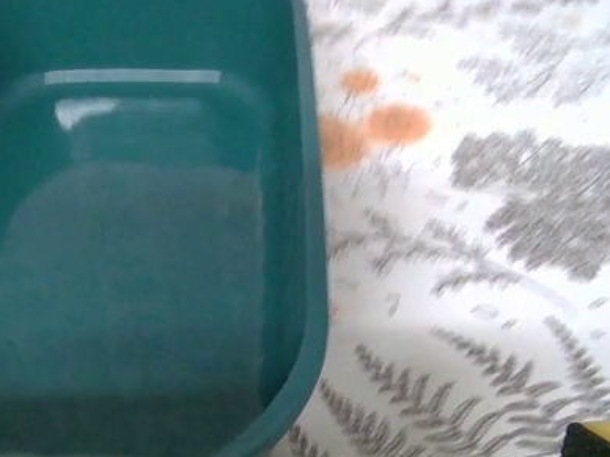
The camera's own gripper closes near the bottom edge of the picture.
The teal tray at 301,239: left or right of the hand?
The teal tray at 301,239? right.
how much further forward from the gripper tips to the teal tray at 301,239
The teal tray at 301,239: 0.085 m.
